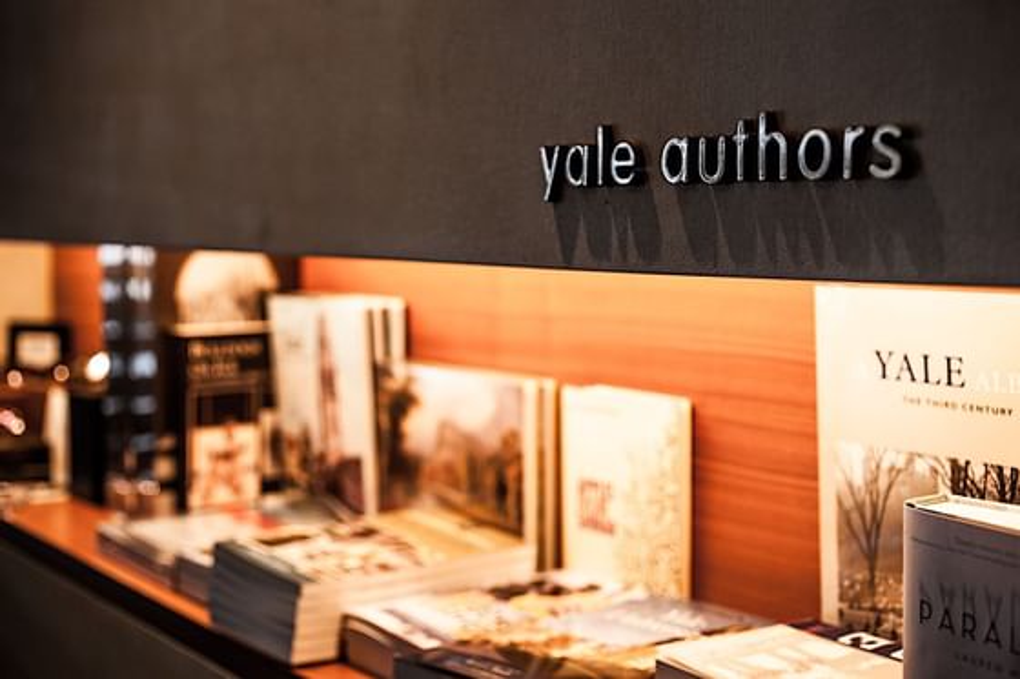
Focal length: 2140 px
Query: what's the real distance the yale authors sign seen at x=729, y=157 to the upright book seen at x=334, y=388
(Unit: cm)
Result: 109.0 centimetres
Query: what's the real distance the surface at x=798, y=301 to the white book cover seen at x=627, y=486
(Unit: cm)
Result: 29.8 centimetres
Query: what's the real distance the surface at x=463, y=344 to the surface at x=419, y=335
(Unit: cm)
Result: 9.5 centimetres
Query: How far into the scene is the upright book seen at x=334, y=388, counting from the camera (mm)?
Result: 2706 millimetres
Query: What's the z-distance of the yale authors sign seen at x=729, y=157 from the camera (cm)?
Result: 171.2 centimetres
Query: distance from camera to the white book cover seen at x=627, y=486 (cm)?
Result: 227.2 centimetres
